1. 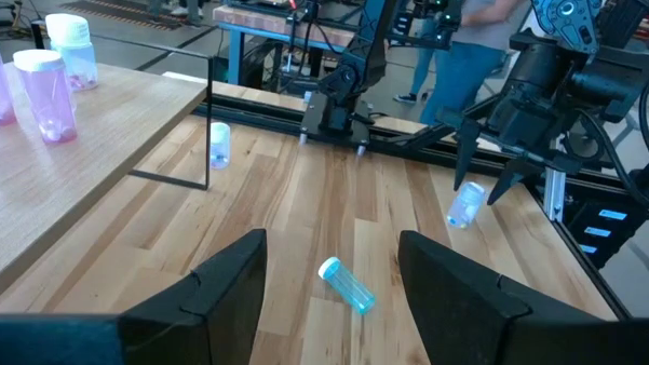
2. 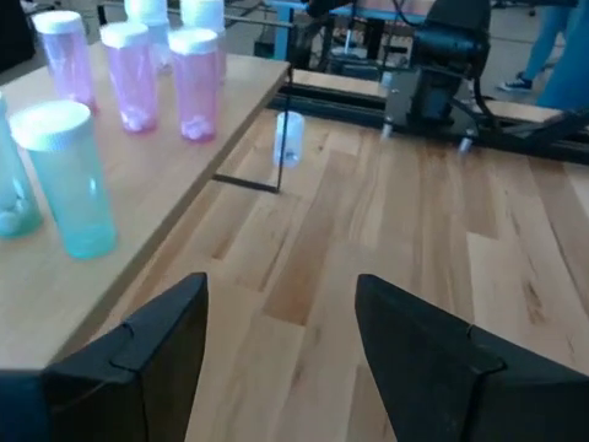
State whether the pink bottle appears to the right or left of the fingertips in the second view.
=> left
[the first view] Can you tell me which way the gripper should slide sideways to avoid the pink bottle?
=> right
